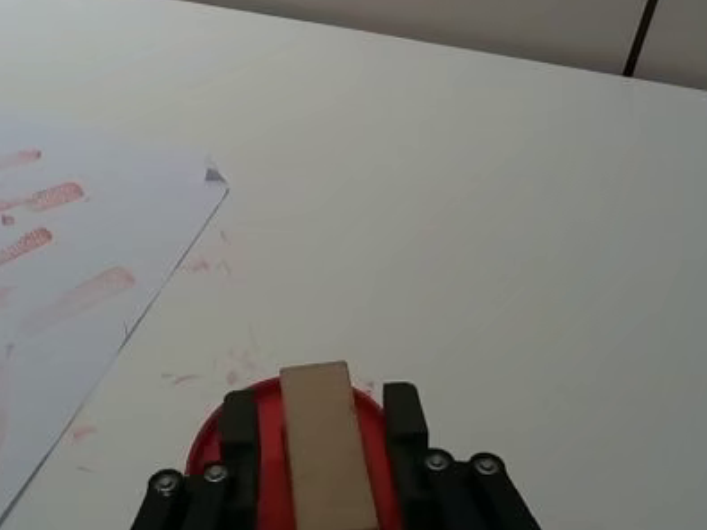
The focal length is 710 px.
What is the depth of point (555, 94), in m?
0.357
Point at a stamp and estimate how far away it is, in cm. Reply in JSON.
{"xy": [326, 468], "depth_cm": 15.1}
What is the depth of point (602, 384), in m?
0.241
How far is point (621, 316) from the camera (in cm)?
26.2
